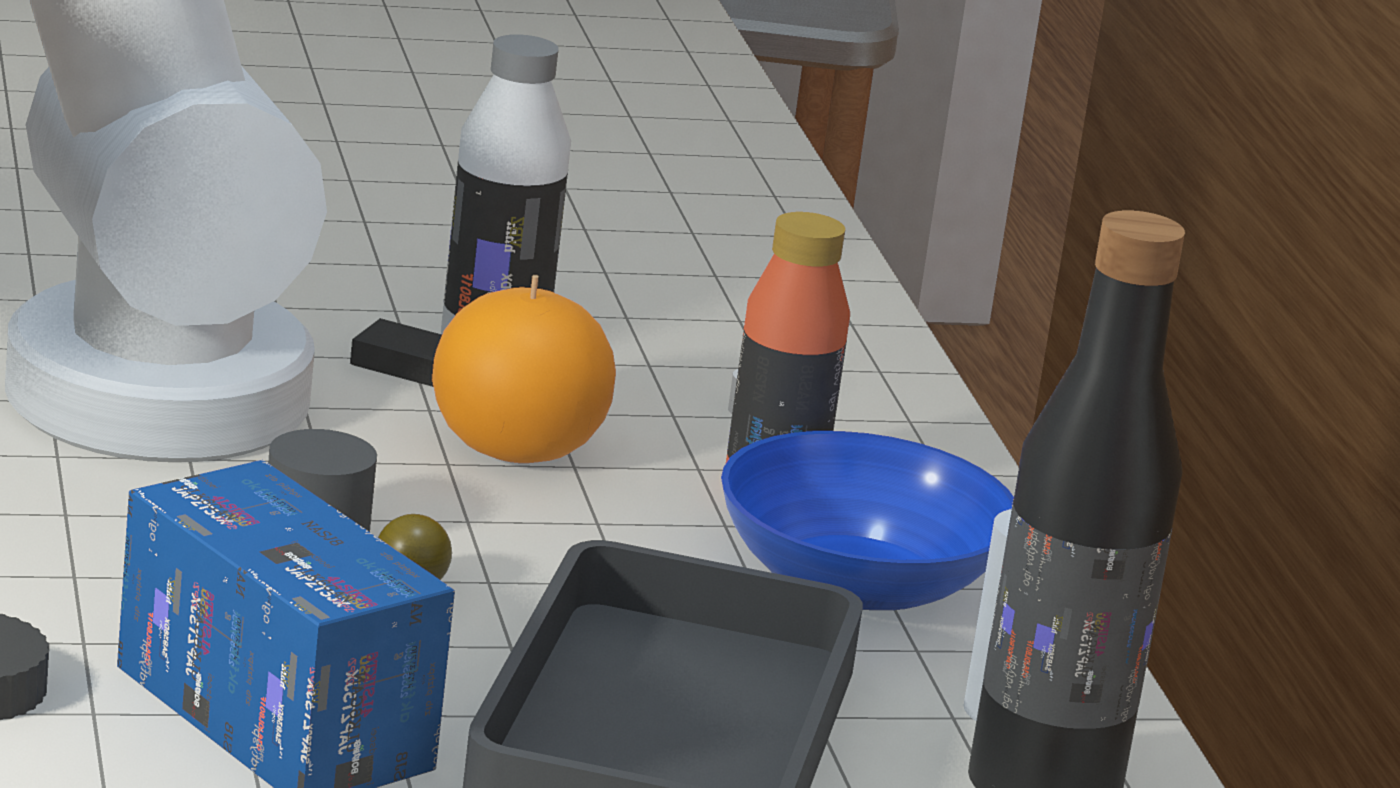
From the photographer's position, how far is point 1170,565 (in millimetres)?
2360

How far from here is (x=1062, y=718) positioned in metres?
1.468

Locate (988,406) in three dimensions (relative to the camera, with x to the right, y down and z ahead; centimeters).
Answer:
(25.1, 1.1, 341.5)

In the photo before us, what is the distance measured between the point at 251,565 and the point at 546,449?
285mm

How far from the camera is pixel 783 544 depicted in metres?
1.594

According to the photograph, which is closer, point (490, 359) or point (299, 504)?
point (299, 504)

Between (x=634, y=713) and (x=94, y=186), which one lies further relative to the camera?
(x=94, y=186)

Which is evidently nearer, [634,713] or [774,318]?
[634,713]

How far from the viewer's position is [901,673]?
5.188 feet

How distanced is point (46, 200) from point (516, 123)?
28.3cm

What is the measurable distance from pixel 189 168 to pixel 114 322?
0.294 ft

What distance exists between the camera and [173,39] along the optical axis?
1.624 meters

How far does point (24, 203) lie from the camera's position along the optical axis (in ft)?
6.325

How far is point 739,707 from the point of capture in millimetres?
1532

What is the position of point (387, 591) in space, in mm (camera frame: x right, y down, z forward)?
(-113, 72, 1424)

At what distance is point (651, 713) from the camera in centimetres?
151.9

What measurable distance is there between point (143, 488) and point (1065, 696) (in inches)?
13.96
